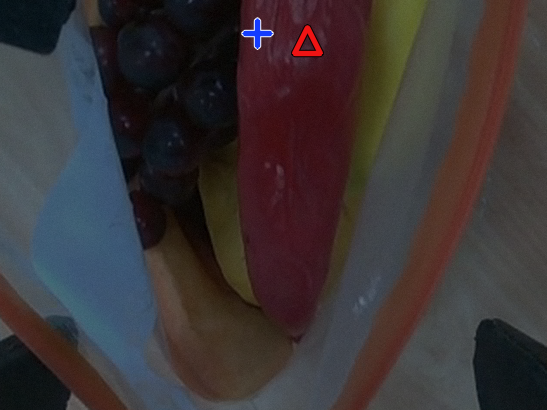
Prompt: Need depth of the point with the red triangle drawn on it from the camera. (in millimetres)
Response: 151

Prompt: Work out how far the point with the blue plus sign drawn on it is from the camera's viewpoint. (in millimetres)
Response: 153

